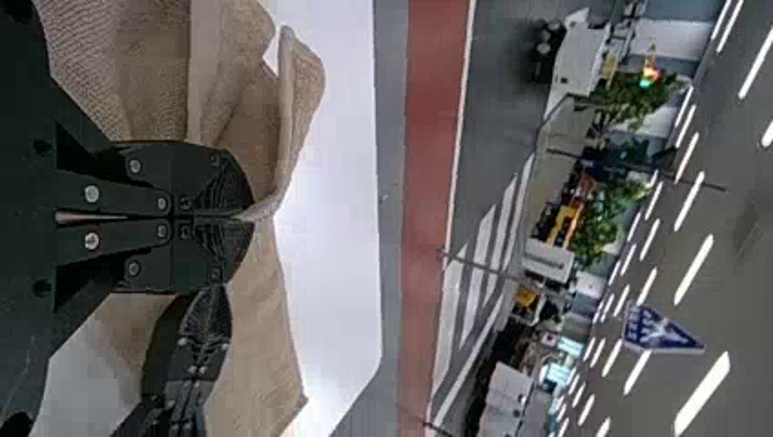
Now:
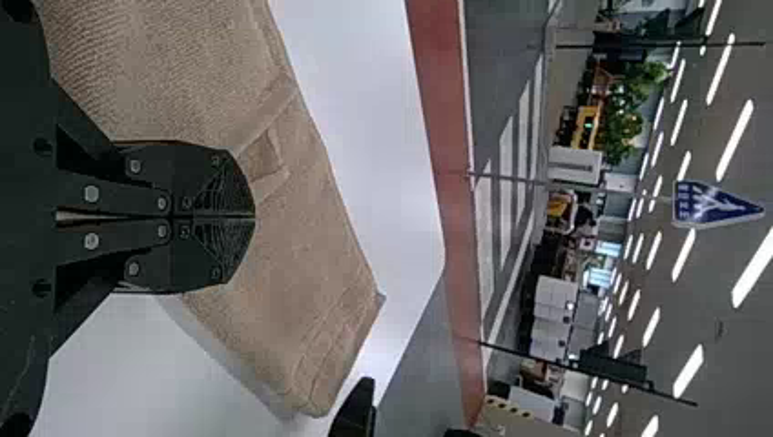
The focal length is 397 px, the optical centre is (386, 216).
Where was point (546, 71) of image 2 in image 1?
[534, 169]
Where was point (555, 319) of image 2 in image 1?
[505, 410]
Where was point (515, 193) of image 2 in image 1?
[486, 276]
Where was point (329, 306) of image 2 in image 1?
[257, 404]
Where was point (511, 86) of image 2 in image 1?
[499, 175]
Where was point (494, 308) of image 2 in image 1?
[447, 387]
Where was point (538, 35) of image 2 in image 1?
[532, 136]
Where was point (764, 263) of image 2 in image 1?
[705, 397]
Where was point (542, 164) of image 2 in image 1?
[517, 254]
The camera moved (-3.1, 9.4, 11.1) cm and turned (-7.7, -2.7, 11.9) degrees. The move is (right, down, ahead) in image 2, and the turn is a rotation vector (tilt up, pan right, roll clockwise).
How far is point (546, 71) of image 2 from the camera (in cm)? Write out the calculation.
Same point in image 1: (534, 169)
Lens distortion: small
Without the rotation = (534, 169) rotated by (7.7, 2.7, -11.9) degrees = (541, 79)
Shift in y = 79 − 71 = 8 px, too small to triangulate
Depth by eye ≈ 613.3 cm
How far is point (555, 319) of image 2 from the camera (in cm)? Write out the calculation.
Same point in image 1: (505, 410)
Lens distortion: small
Without the rotation = (505, 410) rotated by (7.7, 2.7, -11.9) degrees = (550, 322)
Shift in x = 550 − 555 = -5 px, too small to triangulate
Depth by eye ≈ 751.9 cm
